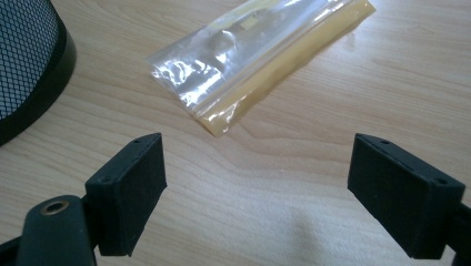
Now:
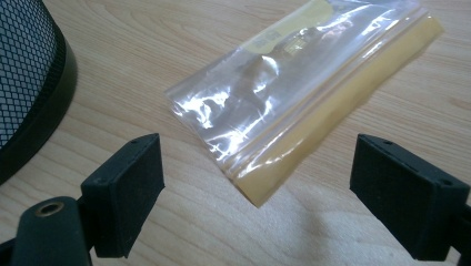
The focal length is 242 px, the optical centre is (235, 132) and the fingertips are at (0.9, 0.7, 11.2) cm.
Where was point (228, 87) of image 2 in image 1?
[195, 54]
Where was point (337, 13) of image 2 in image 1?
out of view
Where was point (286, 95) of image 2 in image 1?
[241, 60]
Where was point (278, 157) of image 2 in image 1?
[234, 103]
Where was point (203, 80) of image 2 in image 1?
[176, 49]
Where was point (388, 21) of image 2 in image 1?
[327, 3]
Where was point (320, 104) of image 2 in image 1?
[267, 64]
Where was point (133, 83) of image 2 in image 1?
[122, 59]
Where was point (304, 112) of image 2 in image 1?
[255, 70]
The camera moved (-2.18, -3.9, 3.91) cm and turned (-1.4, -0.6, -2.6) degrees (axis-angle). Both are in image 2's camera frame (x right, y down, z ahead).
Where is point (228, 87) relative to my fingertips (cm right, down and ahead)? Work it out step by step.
Match in image 1: (195, 54)
Lens distortion: small
With the camera's turn undone = (195, 54) rotated by (1.4, 0.6, 2.6) degrees = (201, 46)
Disparity in y = 46 - 87 = -41 px
Pixels from centre = 46 - 132 = -86 px
Depth = (focal length * move down - pixels from centre * move ahead) / disparity = (242 * (-3.9) - (-86) * 3.91) / (-41) = (-943.8 - (-336.26)) / (-41) = -607.54 / (-41) = 14.8 cm
Right of the camera = (x - centre x) * depth / focal length = (228 - 235) * 14.8 / 242 = -0.4 cm
Down from the camera = (y - centre y) * depth / focal length = (87 - 132) * 14.8 / 242 = -2.8 cm
From the fingertips = (right, down, depth) - fingertips = (-0.4, -2.8, 14.8) - (0.9, 0.7, 11.2) = (-1.3, -3.5, 3.6) cm
Between the fingers? no
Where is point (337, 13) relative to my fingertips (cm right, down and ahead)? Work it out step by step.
Match in image 1: out of view, so can't triangulate
Depth ~ 18.5 cm
Right of the camera = (x - centre x) * depth / focal length = (337 - 235) * 18.5 / 242 = 7.8 cm
Down from the camera = (y - centre y) * depth / focal length = (13 - 132) * 18.5 / 242 = -9.1 cm
From the fingertips = (right, down, depth) - fingertips = (7.8, -9.1, 18.5) - (0.9, 0.7, 11.2) = (6.9, -9.8, 7.3) cm
Between the fingers? no
